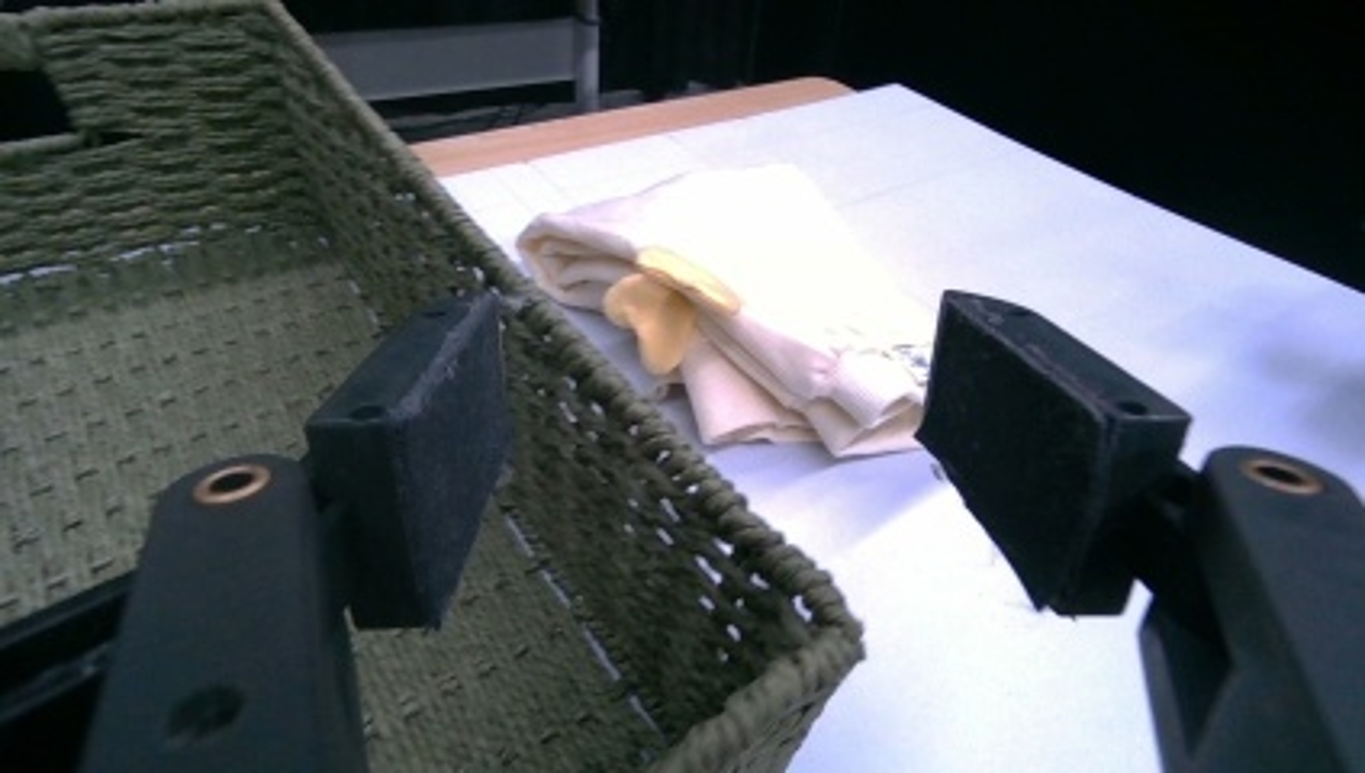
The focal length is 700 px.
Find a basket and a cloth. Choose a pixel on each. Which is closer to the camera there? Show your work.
Basket: at (233, 230), depth ≈ 36.2 cm
Cloth: at (832, 359), depth ≈ 26.9 cm
Compare the depths: 26.9 < 36.2
Closer to the camera: cloth
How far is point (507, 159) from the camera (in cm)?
50.5
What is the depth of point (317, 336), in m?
0.315
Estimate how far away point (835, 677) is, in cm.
11.0
